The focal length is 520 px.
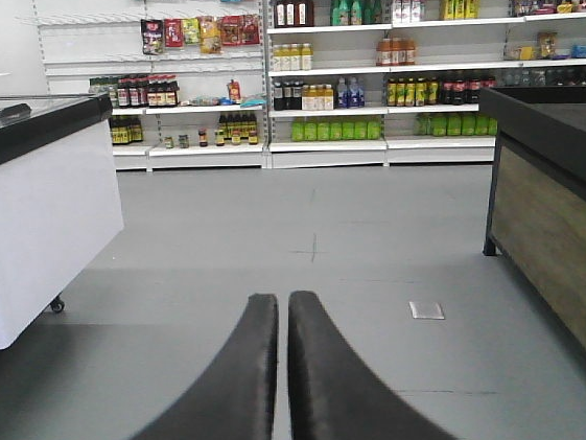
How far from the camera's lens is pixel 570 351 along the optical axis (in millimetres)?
1686

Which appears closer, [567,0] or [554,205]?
[554,205]

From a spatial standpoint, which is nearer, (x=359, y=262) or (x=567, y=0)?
(x=359, y=262)

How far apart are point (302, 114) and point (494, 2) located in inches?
63.13

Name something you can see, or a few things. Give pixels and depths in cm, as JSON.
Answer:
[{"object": "dark wooden display stand", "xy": [552, 208], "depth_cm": 167.2}, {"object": "white chest freezer", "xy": [34, 220], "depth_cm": 135.0}]

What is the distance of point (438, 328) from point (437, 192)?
157.5cm

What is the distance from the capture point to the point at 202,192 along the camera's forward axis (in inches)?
134.77

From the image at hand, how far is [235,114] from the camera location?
4074mm

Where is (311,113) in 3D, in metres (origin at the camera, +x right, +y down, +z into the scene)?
(0.138, -0.795, 3.824)

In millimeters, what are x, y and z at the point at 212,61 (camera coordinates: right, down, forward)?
(-634, -1250, 4008)

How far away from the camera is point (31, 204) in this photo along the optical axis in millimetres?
1331

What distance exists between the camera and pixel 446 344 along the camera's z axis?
174.7 centimetres

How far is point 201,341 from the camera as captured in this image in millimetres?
1794

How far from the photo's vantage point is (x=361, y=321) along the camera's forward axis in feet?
6.20

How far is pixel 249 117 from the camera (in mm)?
4075

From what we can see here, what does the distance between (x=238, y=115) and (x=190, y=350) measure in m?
2.66

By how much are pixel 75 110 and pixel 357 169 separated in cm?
250.7

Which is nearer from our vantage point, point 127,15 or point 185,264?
point 185,264
